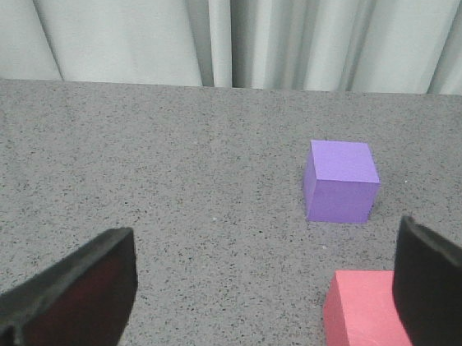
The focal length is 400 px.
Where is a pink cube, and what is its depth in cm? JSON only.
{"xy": [367, 341], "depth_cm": 26.4}
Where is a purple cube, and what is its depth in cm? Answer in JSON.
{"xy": [340, 178], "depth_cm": 38.0}
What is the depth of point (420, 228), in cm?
9.8
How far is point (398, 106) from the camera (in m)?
0.597
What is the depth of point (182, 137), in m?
0.504
